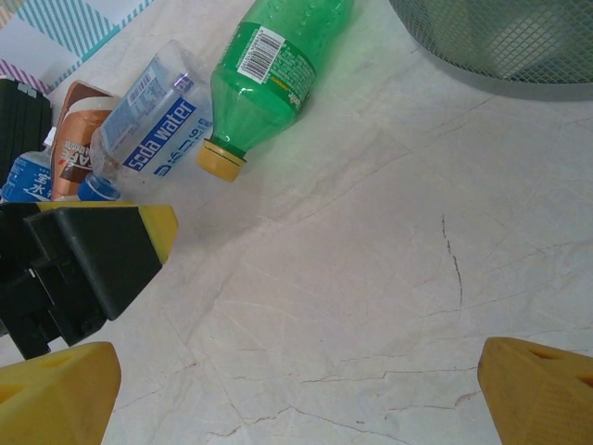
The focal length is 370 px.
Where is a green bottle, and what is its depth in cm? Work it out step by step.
Location: (272, 60)
Opposite edges: (223, 55), (305, 99)
Span in the image = sqrt((305 - 223)^2 + (99 - 55)^2) = 93 px
Actual span: about 5.8 cm
Distance = focal length * actual span / span in the image = 370 * 5.8 / 93 = 23.1 cm
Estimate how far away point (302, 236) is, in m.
0.235
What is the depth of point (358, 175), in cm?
22.5
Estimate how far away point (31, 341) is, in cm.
16.4
